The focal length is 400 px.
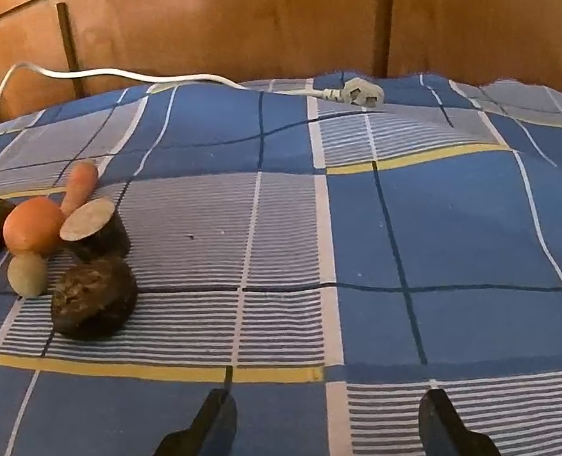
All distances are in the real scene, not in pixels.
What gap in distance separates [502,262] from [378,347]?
9.1 centimetres

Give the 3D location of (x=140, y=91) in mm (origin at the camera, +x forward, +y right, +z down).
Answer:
(394, -154, -151)

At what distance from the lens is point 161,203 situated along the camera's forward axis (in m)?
0.24

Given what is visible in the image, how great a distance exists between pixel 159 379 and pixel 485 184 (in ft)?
0.68

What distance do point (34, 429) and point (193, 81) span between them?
0.36 m

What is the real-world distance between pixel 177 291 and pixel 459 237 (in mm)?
150

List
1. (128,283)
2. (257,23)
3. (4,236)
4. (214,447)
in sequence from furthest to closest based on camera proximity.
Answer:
(257,23) → (4,236) → (128,283) → (214,447)

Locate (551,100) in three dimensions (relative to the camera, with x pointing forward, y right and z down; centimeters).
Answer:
(38.3, 32.0, -17.3)

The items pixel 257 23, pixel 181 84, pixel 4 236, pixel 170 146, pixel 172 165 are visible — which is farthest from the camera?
pixel 257 23

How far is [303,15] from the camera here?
402 mm

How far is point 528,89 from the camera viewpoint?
1.306ft

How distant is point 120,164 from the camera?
292mm

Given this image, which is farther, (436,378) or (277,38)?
(277,38)

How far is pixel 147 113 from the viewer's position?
0.36 m

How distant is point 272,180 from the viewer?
0.25 meters

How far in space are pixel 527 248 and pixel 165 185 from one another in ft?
0.76

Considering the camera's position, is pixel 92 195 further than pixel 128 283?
Yes

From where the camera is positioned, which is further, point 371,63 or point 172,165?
point 371,63

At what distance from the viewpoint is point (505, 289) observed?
169 mm

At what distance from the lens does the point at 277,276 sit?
0.18m

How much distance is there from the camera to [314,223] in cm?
21.5

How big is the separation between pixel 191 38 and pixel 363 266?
36.7cm

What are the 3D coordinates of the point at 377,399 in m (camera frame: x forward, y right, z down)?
(0.129, 0.034, 0.062)
